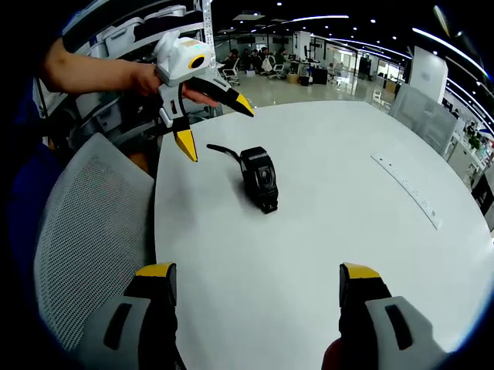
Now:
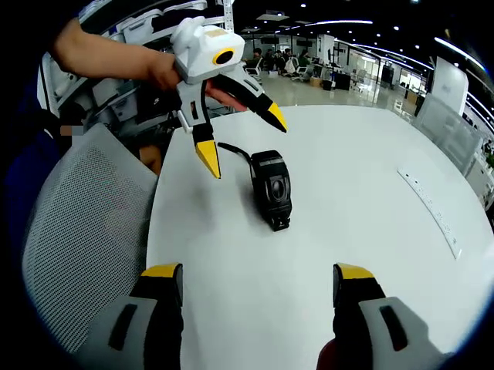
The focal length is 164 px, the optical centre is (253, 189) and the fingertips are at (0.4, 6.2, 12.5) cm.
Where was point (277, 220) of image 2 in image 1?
[267, 204]
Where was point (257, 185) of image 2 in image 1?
[247, 177]
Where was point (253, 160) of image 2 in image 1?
[243, 156]
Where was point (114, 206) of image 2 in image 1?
[116, 212]
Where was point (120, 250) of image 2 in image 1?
[124, 253]
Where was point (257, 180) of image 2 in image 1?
[247, 173]
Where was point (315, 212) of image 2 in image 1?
[298, 196]
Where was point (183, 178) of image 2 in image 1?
[178, 179]
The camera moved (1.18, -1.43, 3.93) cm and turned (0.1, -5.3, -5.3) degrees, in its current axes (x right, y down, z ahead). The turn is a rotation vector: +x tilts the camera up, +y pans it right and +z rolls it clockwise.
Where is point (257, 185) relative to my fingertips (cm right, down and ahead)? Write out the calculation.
In image 1: (247, 177)
Lens distortion: small
With the camera's turn undone = (247, 177) rotated by (-0.1, 5.3, 5.3) degrees = (263, 177)
Shift in y = 177 − 185 = -8 px, too small to triangulate
Depth by eye ≈ 23.2 cm
Right of the camera = (x − centre x) × depth / focal length = (257 − 253) × 23.2 / 164 = 0.6 cm
Down from the camera = (y − centre y) × depth / focal length = (185 − 189) × 23.2 / 164 = -0.6 cm
Offset = (right, down, depth) − fingertips = (0.6, -0.6, 23.2) − (0.4, 6.2, 12.5) = (0.2, -6.8, 10.7) cm
Is that point where the fingertips would close? no
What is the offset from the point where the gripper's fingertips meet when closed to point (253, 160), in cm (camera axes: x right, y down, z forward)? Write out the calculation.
In image 1: (243, 156)
Lens distortion: small
With the camera's turn undone = (243, 156) rotated by (-0.1, 5.3, 5.3) degrees = (261, 156)
Shift in x = 261 − 253 = 8 px, too small to triangulate
Depth by eye ≈ 22.2 cm
Right of the camera = (x − centre x) × depth / focal length = (253 − 253) × 22.2 / 164 = 0.0 cm
Down from the camera = (y − centre y) × depth / focal length = (160 − 189) × 22.2 / 164 = -3.9 cm
Offset = (right, down, depth) − fingertips = (0.0, -3.9, 22.2) − (0.4, 6.2, 12.5) = (-0.4, -10.1, 9.7) cm
Is that point where the fingertips would close? no
